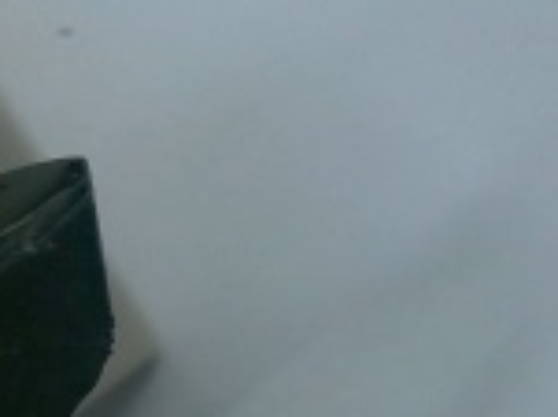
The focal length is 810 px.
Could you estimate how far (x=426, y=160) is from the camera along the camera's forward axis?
229 millimetres

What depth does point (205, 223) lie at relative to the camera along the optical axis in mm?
225

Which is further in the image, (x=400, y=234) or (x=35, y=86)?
(x=35, y=86)

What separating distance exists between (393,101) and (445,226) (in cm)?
4.5

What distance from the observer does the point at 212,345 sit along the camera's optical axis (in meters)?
0.208

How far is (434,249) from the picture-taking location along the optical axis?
0.215 meters

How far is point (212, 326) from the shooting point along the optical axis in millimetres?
210

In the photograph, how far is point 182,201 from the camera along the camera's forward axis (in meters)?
0.229

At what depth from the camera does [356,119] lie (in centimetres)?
23.8

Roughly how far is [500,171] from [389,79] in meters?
0.045

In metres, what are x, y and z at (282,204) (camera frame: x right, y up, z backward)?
(0.002, 0.001, -0.226)

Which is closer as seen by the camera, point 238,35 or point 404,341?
point 404,341

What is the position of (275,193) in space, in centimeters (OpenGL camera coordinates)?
(0.0, 0.4, -22.8)

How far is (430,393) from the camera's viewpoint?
19.6cm

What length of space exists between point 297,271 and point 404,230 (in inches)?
1.23

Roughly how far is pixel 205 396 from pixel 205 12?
0.124m

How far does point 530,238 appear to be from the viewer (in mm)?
214

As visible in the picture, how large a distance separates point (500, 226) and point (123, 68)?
12.3 cm

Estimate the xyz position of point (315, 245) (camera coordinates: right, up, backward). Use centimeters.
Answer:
(1.1, -1.0, -21.9)

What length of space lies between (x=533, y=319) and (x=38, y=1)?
182 mm

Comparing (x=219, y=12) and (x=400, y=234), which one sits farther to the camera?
(x=219, y=12)
